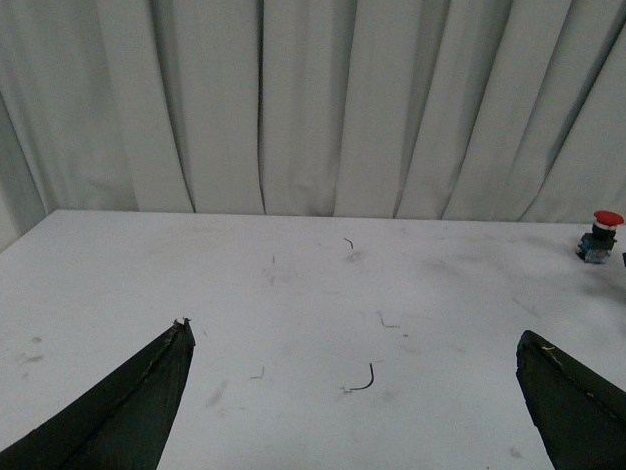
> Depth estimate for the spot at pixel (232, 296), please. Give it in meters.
Estimated at 0.512m.
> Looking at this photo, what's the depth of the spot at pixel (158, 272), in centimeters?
It's about 55.1cm away.
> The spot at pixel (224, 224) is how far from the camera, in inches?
The spot at pixel (224, 224) sits about 26.4in away.
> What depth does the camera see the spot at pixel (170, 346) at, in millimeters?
The spot at pixel (170, 346) sits about 87mm away.
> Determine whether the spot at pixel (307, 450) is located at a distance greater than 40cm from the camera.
nope
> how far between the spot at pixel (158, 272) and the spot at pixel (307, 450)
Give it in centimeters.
Around 32.9cm, point to point.
